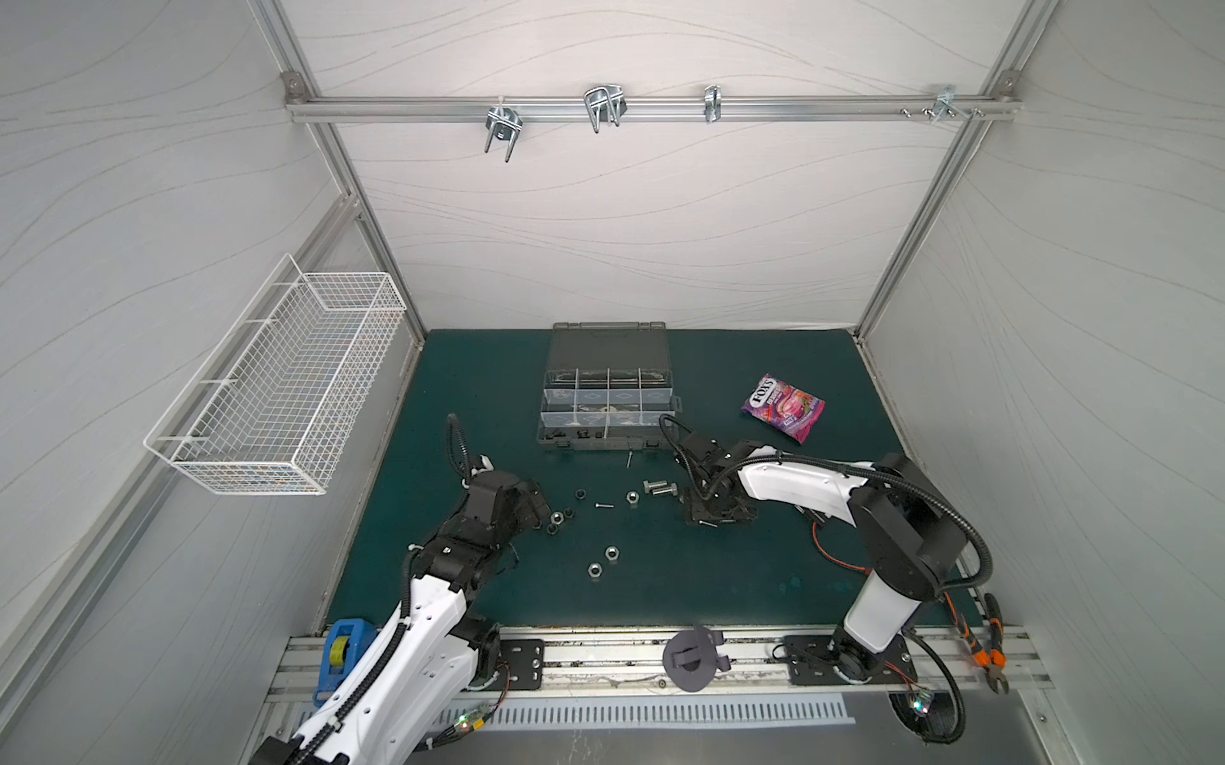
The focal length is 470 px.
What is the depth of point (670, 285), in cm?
116.6
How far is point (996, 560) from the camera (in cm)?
83.8
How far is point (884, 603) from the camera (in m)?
0.565
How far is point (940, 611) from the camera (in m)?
0.808
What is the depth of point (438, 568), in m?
0.559
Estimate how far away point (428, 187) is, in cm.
96.4
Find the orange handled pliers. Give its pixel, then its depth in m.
(997, 653), 0.756 m
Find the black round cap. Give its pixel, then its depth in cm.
(692, 660), 73.7 cm
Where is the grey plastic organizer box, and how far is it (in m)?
(605, 386), 1.072 m
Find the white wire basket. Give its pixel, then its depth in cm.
(279, 407), 69.9 cm
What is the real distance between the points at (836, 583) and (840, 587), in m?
0.008
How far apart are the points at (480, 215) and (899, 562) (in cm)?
96.1
